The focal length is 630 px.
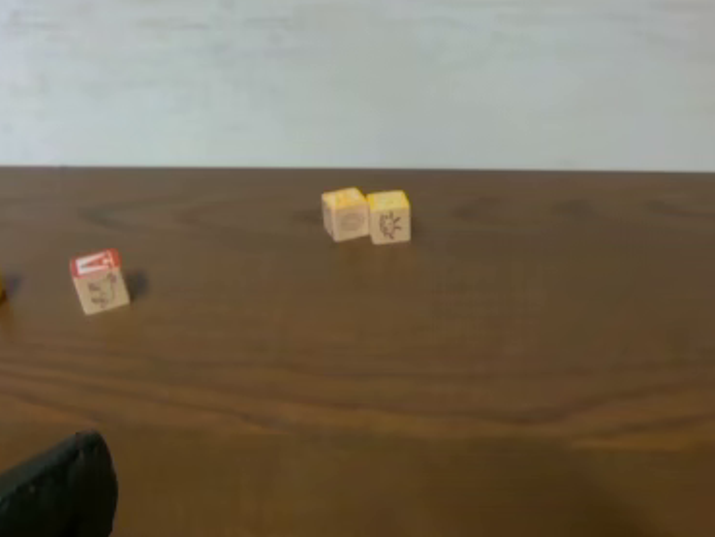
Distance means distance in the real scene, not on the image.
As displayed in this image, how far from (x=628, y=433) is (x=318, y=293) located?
217 mm

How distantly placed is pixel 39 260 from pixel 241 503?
0.30 meters

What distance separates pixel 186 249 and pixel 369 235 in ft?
0.46

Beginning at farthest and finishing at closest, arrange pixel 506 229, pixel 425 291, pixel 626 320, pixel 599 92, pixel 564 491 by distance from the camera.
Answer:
pixel 599 92 → pixel 506 229 → pixel 425 291 → pixel 626 320 → pixel 564 491

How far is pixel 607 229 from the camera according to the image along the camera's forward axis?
484 millimetres

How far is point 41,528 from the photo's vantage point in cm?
8.3

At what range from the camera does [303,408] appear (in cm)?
34.5

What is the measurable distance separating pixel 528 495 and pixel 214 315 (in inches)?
9.12

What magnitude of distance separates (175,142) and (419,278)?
312 millimetres

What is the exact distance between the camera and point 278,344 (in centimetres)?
39.2

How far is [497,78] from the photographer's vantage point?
542 mm

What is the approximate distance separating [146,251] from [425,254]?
0.710 feet

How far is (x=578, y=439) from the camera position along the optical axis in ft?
1.02

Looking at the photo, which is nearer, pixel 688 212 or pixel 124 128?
pixel 688 212

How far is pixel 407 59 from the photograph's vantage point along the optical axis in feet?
1.79

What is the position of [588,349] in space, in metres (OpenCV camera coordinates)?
(0.138, 0.049, 0.366)

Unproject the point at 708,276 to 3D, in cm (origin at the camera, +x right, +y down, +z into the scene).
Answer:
(24.6, 0.6, 42.0)

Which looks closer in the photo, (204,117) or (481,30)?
(481,30)

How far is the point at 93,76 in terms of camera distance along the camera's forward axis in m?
0.60

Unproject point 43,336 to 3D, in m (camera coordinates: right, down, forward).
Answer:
(-0.197, 0.043, 0.415)

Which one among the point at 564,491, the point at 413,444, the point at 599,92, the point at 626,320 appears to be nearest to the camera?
the point at 564,491

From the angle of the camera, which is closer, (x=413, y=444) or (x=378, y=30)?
(x=413, y=444)

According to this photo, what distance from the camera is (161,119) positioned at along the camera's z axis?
0.61 meters
